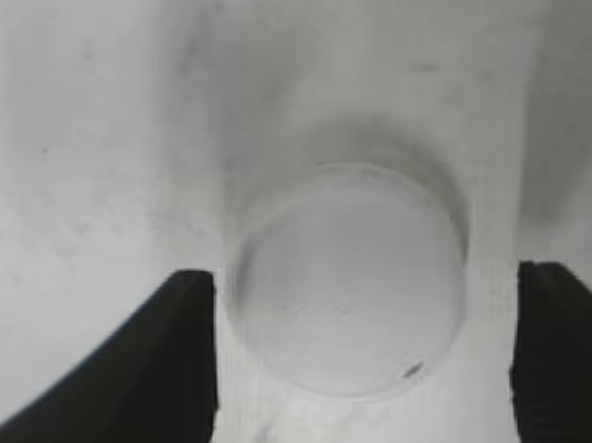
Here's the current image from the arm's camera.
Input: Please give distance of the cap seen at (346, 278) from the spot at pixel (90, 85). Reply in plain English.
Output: approx 2 inches
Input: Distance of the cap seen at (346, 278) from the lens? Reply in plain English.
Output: About 5 inches from the camera.
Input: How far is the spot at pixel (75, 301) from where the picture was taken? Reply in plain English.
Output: Close to 6 inches.
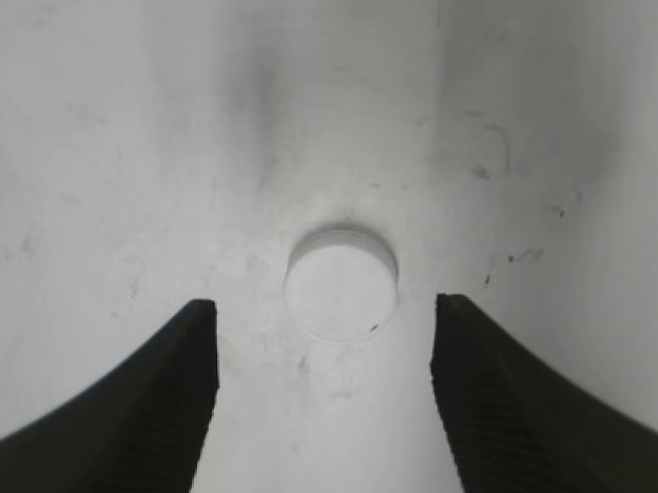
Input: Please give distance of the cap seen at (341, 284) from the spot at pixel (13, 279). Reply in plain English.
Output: approx 5 inches
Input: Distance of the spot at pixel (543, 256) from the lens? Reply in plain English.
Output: About 7 inches from the camera.
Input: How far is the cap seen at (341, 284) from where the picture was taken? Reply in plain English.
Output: Close to 7 inches.
